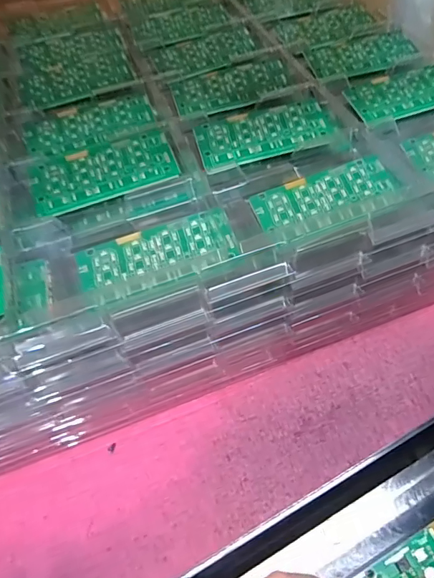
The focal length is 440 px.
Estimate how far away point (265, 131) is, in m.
0.315
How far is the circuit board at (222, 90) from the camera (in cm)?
35.7
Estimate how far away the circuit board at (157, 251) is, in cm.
26.7
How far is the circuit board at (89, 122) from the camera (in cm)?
33.0
